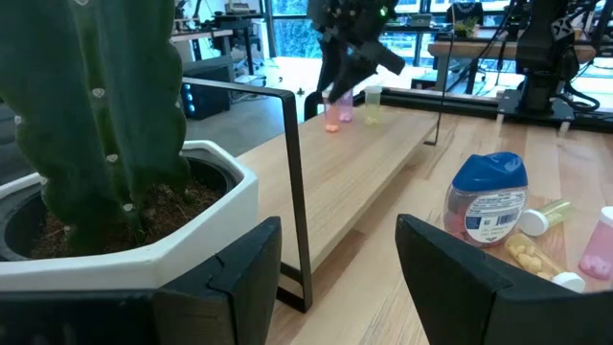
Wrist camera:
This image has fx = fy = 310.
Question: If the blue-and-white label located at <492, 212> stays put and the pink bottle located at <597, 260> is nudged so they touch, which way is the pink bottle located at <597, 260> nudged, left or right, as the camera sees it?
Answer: Left.

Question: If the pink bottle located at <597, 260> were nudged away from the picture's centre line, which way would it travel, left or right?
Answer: Right.

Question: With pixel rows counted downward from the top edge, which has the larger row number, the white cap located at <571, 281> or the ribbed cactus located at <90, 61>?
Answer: The white cap.

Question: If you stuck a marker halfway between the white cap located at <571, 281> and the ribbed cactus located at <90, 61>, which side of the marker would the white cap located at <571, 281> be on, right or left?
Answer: Right.

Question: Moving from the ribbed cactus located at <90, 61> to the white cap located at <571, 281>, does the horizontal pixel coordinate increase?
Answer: Yes.

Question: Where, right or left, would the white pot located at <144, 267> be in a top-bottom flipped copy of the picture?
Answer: Left.

